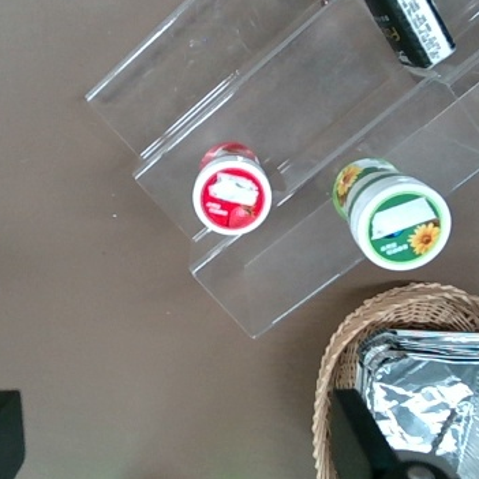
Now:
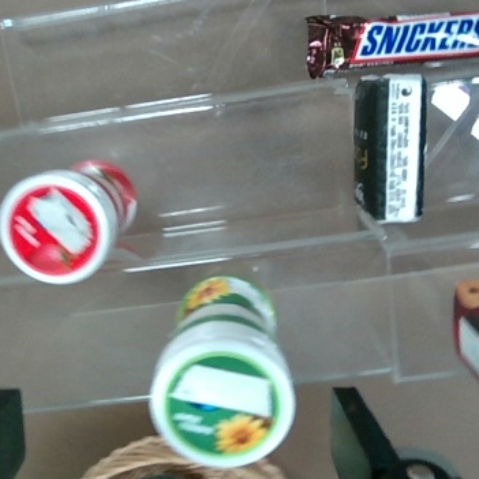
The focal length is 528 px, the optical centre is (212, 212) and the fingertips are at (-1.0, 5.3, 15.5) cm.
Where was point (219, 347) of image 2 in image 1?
[382, 196]
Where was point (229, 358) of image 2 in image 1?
[392, 198]
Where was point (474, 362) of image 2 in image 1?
out of view
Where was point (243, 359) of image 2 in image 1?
[400, 193]
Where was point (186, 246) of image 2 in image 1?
[301, 169]
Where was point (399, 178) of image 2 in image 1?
[425, 31]
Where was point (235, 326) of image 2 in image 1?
[382, 181]
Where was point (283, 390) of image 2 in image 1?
[434, 197]
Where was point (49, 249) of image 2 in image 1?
[237, 211]
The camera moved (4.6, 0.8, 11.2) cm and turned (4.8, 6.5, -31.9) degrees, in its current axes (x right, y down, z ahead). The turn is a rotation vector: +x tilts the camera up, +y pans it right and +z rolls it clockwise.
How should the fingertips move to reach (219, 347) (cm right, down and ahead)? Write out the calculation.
In image 1: (382, 196)
Lens distortion: small
Without the rotation = (382, 196) rotated by (-4.8, -6.5, 31.9) degrees = (293, 312)
Parallax in x = 293 − 219 = 74 px
Pixels from centre = 293 − 212 = 81 px
Depth = (focal length × move right − pixels from centre × move ahead) / parallax = (528 × 4.6 − 81 × 11.2) / 74 = (2428.8 − 907.2) / 74 = 1521.6 / 74 = 20.6 cm
Right of the camera = (x − centre x) × depth / focal length = (219 − 212) × 20.6 / 528 = 0.3 cm
Down from the camera = (y − centre y) × depth / focal length = (347 − 212) × 20.6 / 528 = 5.3 cm
Offset = (right, down, depth) − fingertips = (0.3, 5.3, 20.6) − (-1.0, 5.3, 15.5) = (1.3, 0.0, 5.1) cm
Between the fingers? no
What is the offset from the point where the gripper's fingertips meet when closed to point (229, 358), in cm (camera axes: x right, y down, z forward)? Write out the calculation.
In image 1: (392, 198)
Lens distortion: small
Without the rotation = (392, 198) rotated by (-4.8, -6.5, 31.9) degrees = (300, 319)
Parallax in x = 300 − 229 = 71 px
Pixels from centre = 300 − 212 = 88 px
Depth = (focal length × move right − pixels from centre × move ahead) / parallax = (528 × 4.6 − 88 × 11.2) / 71 = (2428.8 − 985.6) / 71 = 1443.2 / 71 = 20.3 cm
Right of the camera = (x − centre x) × depth / focal length = (229 − 212) × 20.3 / 528 = 0.7 cm
Down from the camera = (y − centre y) × depth / focal length = (358 − 212) × 20.3 / 528 = 5.6 cm
Offset = (right, down, depth) − fingertips = (0.7, 5.6, 20.3) − (-1.0, 5.3, 15.5) = (1.7, 0.3, 4.8) cm
Between the fingers? no
